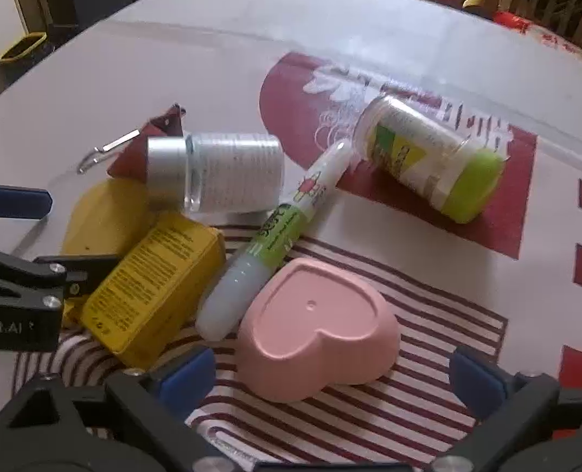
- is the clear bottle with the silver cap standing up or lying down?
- it's lying on its side.
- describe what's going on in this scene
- a handful of small items are grouped on a white surface with a dark red and striped pattern, including containers, a box, a slim tube and a heart-shaped object. dark gripper parts with blue pads reach in from the left and bottom edges.
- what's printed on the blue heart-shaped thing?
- the heart-shaped thing is pink, not blue, and no print shows
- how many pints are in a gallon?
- 8 pints
- So how far away from us is the surface at column 284, row 313 in this picture?
- About 16.3 cm
